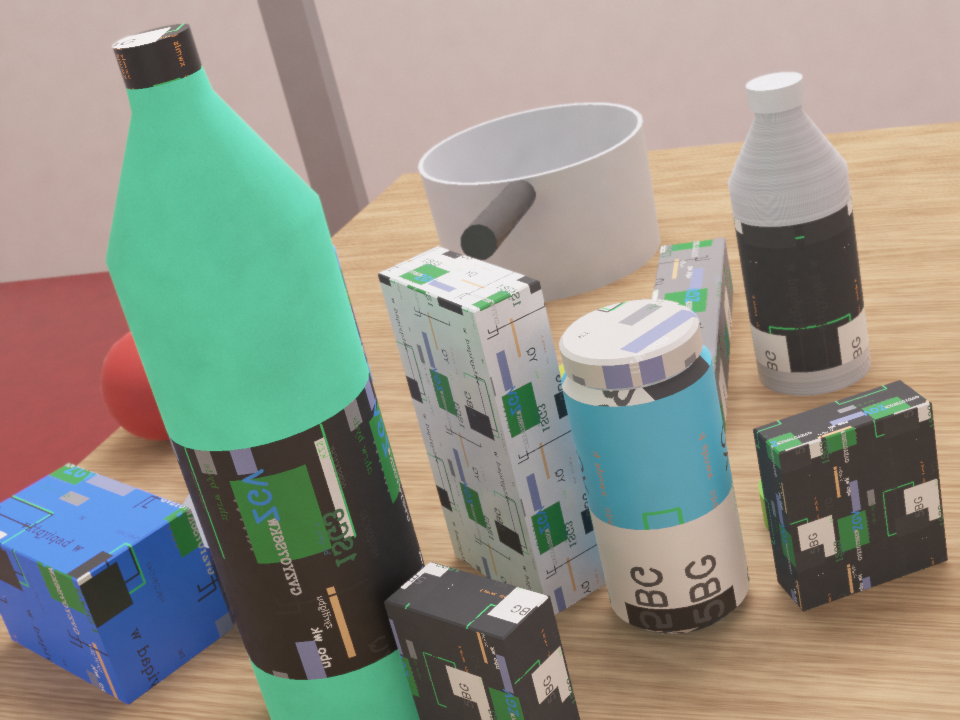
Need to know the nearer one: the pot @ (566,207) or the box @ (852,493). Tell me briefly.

The box.

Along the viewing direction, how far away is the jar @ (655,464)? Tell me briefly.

Around 0.601m.

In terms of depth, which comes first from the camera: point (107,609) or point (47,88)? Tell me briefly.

Pretty sure it's point (107,609).

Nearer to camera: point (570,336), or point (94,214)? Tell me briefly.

Closer: point (570,336)

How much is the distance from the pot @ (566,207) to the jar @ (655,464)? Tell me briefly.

I'd say 0.420m.

